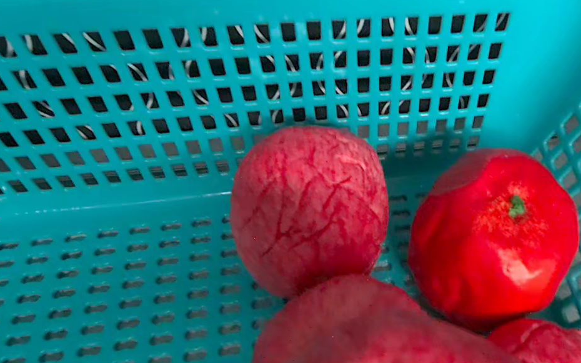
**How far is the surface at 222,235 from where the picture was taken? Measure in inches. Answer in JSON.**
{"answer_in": 9.1}

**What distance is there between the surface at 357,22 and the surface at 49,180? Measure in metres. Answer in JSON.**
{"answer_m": 0.164}

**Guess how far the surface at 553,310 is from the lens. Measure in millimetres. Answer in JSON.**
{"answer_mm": 177}

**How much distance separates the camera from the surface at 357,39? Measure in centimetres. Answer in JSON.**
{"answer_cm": 17.3}

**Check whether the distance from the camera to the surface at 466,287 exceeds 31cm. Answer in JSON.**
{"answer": false}

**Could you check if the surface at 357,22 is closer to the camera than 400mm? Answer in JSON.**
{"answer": true}

